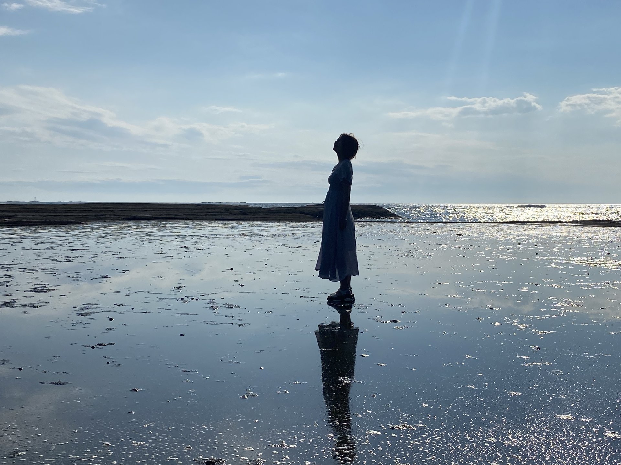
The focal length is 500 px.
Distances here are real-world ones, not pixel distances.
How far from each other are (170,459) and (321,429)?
104 centimetres

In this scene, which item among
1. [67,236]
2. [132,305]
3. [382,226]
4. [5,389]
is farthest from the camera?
[382,226]

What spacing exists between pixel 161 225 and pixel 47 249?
61.0 feet

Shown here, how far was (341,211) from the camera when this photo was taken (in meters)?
8.79

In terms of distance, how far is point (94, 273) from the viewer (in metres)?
11.3

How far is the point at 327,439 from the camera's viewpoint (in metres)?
3.34

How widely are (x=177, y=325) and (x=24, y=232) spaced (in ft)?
73.7

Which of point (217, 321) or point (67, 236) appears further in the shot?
point (67, 236)

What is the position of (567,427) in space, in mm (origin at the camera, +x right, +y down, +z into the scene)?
(1837, 1397, 3564)

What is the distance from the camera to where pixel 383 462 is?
9.91 ft

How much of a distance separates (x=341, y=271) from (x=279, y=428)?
5.21 meters

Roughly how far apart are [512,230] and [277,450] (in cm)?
3456

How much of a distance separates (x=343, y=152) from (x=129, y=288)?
474 cm

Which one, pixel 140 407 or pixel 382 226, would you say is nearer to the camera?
pixel 140 407

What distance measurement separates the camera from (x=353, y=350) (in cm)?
562

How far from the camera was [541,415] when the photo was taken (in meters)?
3.78

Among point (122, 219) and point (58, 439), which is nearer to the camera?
point (58, 439)

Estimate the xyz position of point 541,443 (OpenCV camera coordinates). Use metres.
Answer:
(1.53, 1.40, 3.30)

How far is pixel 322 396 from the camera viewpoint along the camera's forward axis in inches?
164

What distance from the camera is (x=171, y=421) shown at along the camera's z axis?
11.8ft

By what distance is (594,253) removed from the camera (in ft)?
57.7

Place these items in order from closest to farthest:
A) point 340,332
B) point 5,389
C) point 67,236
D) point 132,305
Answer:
point 5,389 → point 340,332 → point 132,305 → point 67,236

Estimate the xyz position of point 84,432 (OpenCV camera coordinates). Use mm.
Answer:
(-1543, 1368, 3406)
